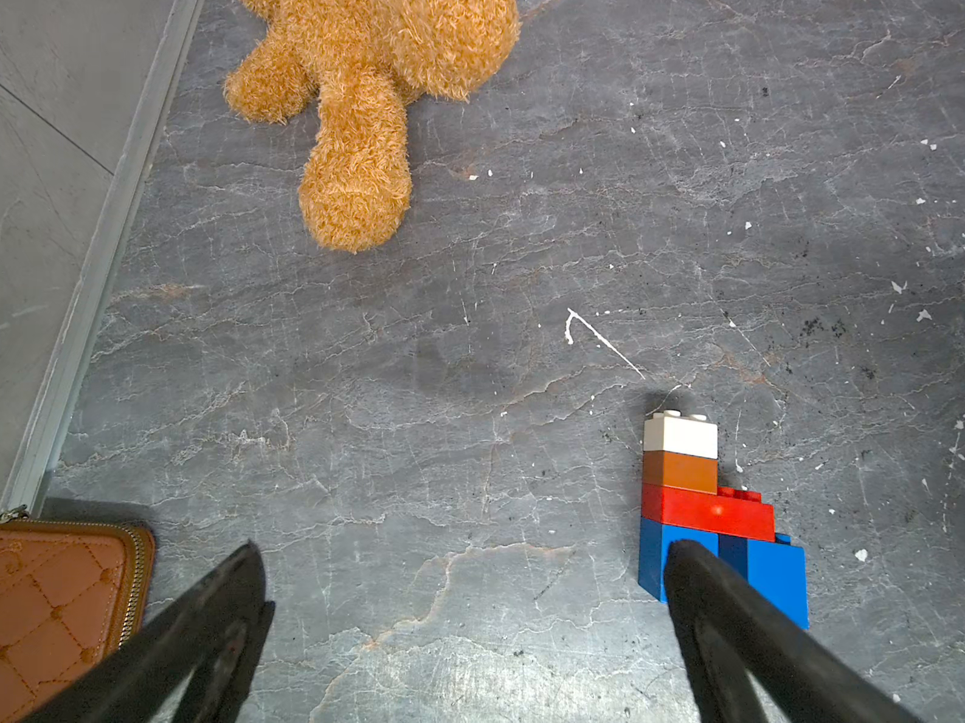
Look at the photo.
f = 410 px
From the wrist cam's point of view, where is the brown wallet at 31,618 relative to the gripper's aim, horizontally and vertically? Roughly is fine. left by 245 mm; down by 144 mm
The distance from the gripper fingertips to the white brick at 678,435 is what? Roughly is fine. 195 mm
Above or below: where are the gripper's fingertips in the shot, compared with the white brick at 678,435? below
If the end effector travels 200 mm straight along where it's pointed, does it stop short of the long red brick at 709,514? nope
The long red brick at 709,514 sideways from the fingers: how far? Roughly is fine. right by 137 mm
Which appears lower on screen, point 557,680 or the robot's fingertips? point 557,680
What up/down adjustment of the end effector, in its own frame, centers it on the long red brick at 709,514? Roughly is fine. down by 100 mm
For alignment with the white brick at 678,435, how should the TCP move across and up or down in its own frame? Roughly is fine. right by 126 mm; down by 69 mm
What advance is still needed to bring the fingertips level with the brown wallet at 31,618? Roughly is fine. 76 mm
